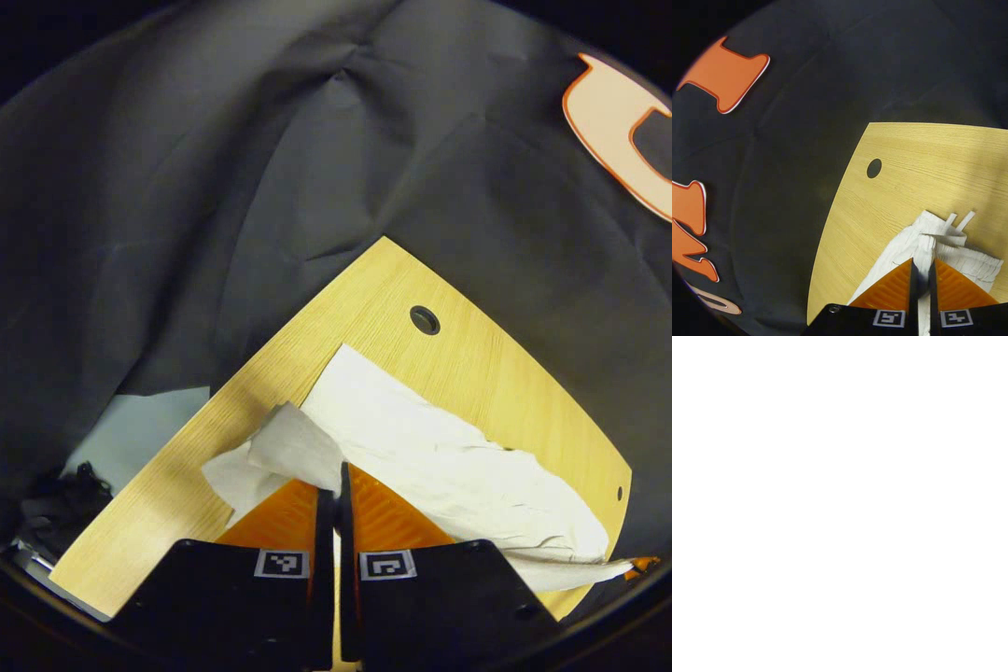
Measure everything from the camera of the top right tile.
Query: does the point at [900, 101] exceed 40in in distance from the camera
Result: No
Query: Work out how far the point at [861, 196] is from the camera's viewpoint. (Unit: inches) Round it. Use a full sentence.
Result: Along the camera's viewing axis, the point at [861, 196] is 18in out.
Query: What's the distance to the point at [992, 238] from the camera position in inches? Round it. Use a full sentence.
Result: The distance from the camera to the point at [992, 238] is 6in.
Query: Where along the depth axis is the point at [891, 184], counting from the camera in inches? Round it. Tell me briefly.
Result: Measured from the camera, the point at [891, 184] is 15in away.
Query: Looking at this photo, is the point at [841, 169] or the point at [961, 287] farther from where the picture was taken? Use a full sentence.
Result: Of the point at [841, 169] and the point at [961, 287], the one with the larger depth is the point at [841, 169].
